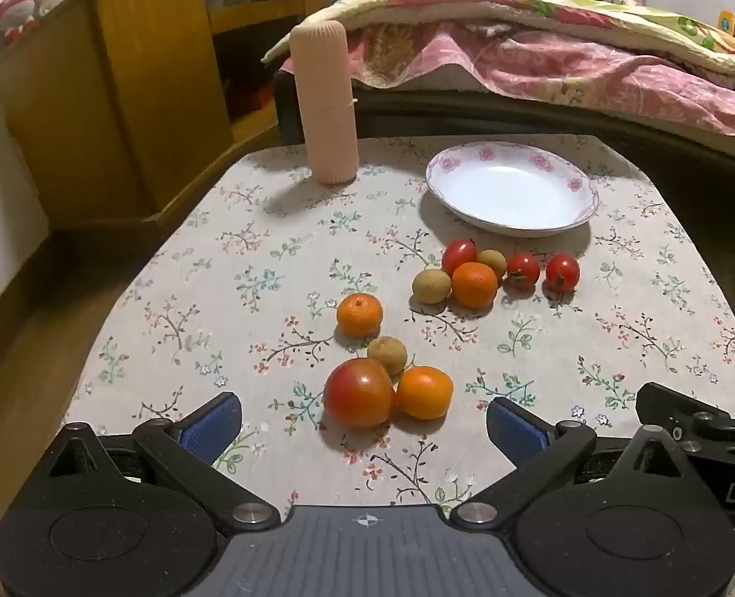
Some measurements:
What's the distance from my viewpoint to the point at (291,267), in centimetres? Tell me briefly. Roughly 33 cm.
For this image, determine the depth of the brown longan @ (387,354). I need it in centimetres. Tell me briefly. Depth: 24 cm.
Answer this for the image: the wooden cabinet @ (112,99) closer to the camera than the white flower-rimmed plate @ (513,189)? No
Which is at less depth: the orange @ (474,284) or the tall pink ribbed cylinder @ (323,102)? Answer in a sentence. The orange is closer.
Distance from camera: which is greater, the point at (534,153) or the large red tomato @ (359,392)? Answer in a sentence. The point at (534,153) is the farther one.
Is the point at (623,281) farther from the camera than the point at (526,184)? No
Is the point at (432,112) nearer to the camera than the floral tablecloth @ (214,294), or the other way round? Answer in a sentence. The floral tablecloth @ (214,294) is closer.
